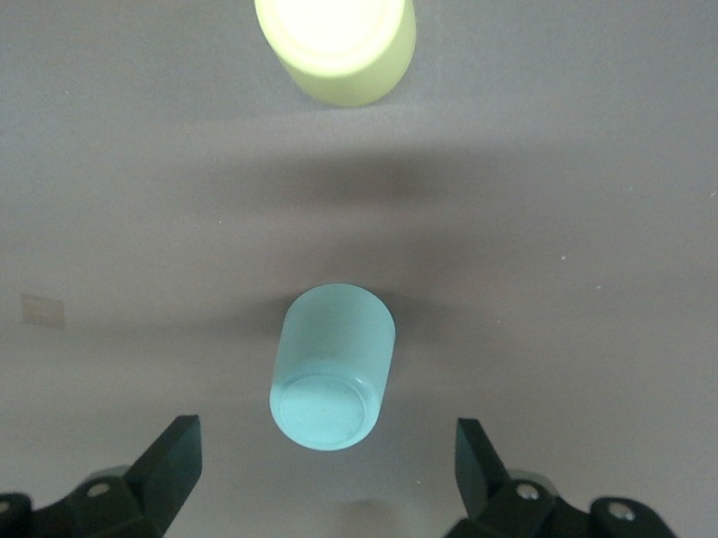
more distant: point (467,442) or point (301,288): point (301,288)
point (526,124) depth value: 24.7 centimetres
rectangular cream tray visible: 0
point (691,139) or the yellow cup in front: the yellow cup
